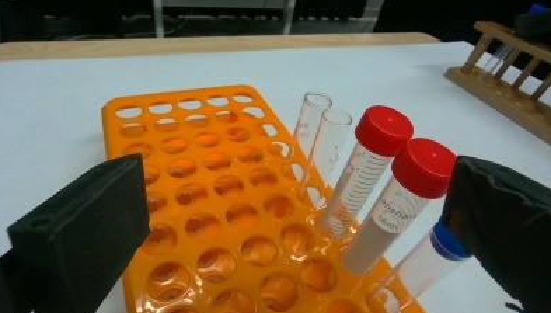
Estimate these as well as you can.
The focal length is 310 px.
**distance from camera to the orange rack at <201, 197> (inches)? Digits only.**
7.0

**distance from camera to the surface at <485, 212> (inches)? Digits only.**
2.9

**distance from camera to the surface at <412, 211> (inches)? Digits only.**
4.6

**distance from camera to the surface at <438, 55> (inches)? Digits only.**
21.5

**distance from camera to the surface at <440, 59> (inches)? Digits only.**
21.2

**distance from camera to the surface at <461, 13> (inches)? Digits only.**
45.1

